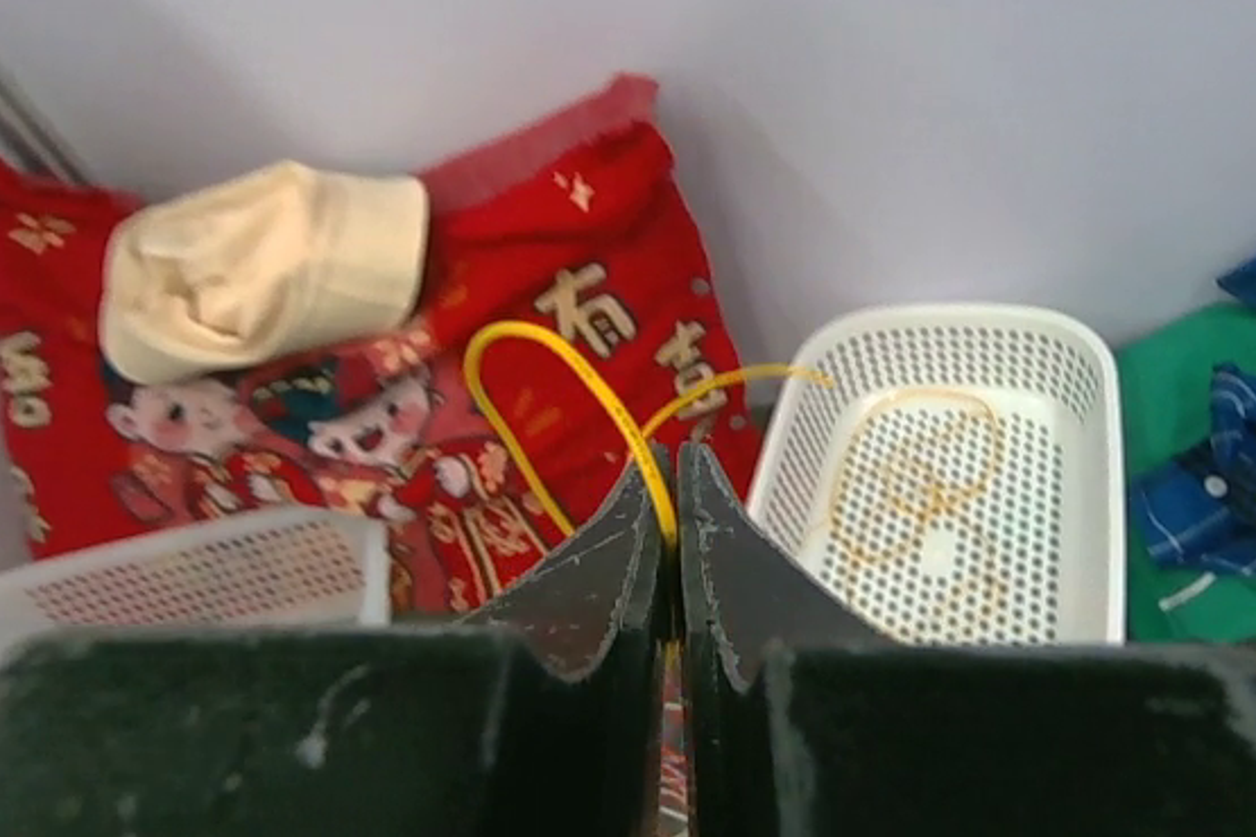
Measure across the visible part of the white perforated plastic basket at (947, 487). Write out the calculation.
Physical span ≈ 24.4 cm
Opposite edges: (756, 475), (1121, 475)
Apparent span = 1121 - 756 = 365 px
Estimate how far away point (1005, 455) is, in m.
0.699
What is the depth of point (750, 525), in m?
0.106
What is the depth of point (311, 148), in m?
0.735
